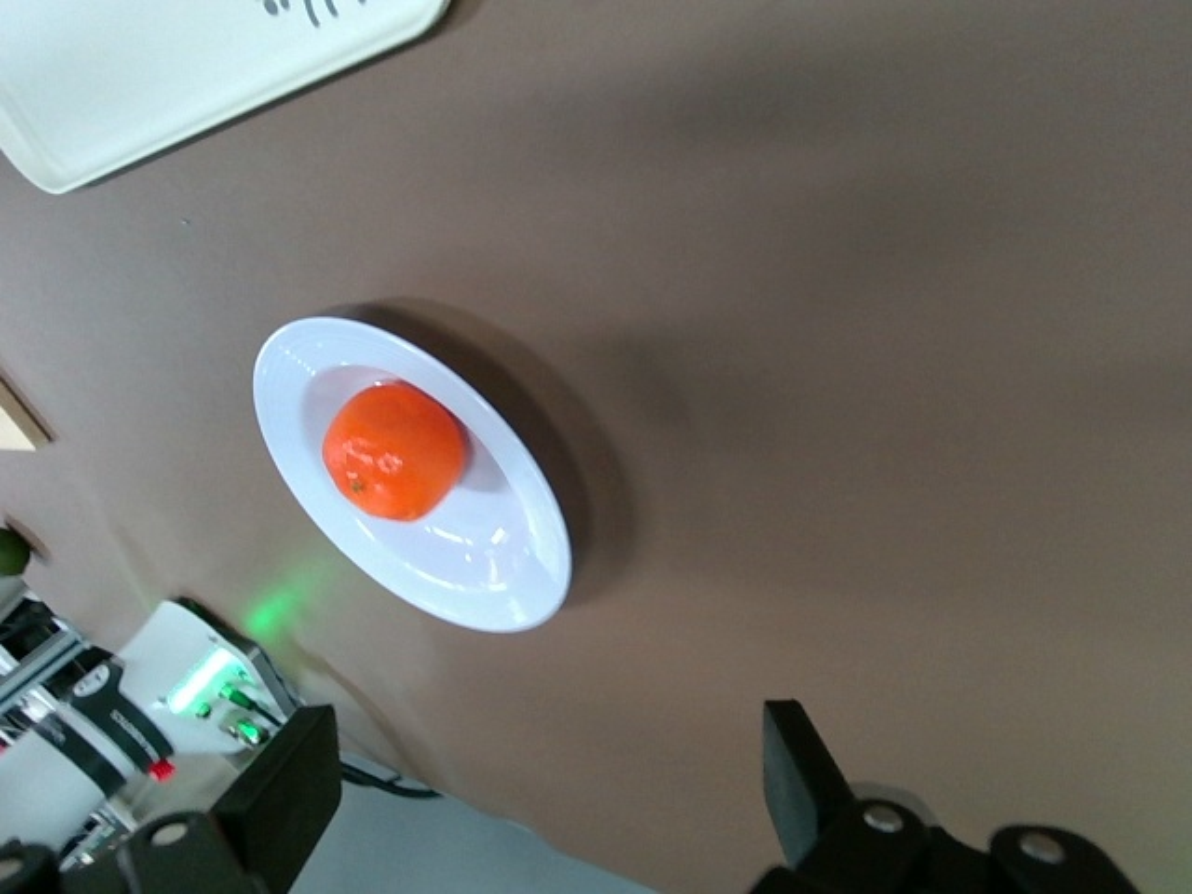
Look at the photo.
true width of the orange seen at (395,447) - 69mm
depth of the plate seen at (481,563) - 447mm
viewer distance to the orange seen at (395,447) - 363mm
